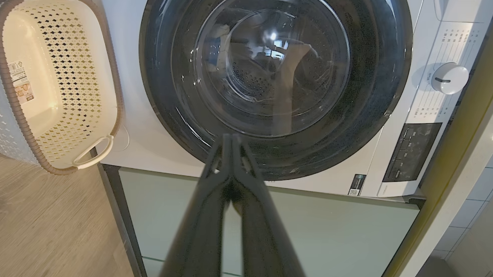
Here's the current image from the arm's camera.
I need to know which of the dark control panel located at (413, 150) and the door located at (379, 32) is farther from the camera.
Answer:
The dark control panel
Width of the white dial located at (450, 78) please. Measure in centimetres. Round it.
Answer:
~5cm
